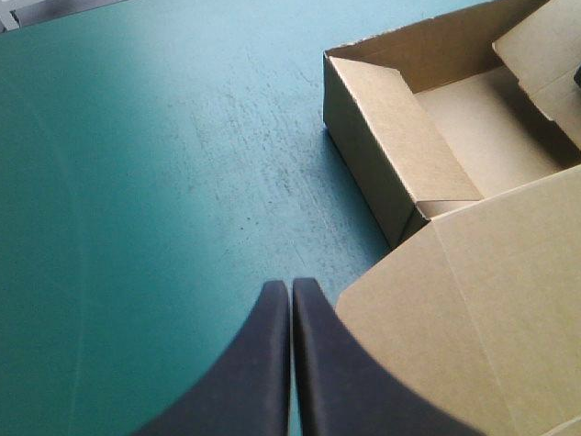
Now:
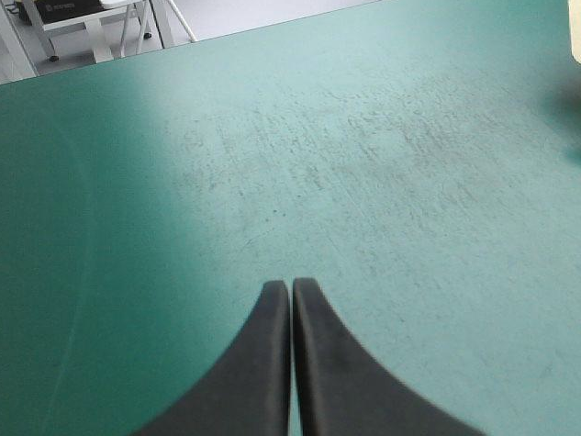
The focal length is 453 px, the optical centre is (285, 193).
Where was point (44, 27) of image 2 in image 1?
out of view
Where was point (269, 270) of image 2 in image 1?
[244, 282]
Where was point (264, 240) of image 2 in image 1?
[239, 250]
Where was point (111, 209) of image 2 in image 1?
[97, 212]
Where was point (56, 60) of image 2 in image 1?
out of view
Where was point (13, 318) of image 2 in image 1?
[24, 326]
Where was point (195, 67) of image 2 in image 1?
[164, 29]
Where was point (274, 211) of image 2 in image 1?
[248, 219]
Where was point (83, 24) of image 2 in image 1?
out of view
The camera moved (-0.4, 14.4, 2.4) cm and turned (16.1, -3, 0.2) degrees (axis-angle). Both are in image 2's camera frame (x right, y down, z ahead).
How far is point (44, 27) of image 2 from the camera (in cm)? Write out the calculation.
Same point in image 1: out of view, so can't triangulate
Depth ≈ 269.2 cm
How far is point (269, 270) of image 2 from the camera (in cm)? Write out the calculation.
Same point in image 1: (244, 282)
Lens distortion: small
Corrected for the turn = (244, 282) rotated by (-16.1, 3, -0.2) degrees = (266, 425)
Shift in y = 425 - 270 = 155 px
Pixels from centre = 425 - 193 = 232 px
Depth = (focal length × move down - pixels from centre × move ahead) / shift = (453 × 14.4 - 232 × 2.4) / 155 = (6523.2 - 556.8) / 155 = 5966.4 / 155 = 38.5 cm
